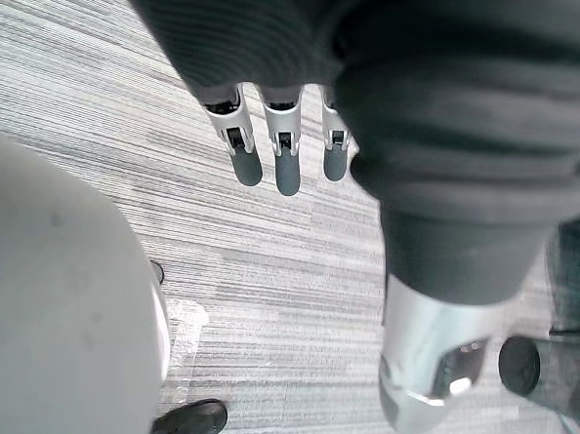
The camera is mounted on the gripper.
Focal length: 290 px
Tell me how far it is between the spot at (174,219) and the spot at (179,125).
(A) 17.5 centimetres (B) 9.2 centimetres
(A)
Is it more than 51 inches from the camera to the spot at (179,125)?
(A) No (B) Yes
(A)
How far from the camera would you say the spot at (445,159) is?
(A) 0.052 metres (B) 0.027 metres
(A)
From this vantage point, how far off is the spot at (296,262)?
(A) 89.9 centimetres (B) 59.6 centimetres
(B)
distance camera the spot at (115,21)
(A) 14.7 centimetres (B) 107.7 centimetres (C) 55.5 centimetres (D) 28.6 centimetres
(C)
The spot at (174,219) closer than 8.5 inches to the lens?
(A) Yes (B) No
(B)
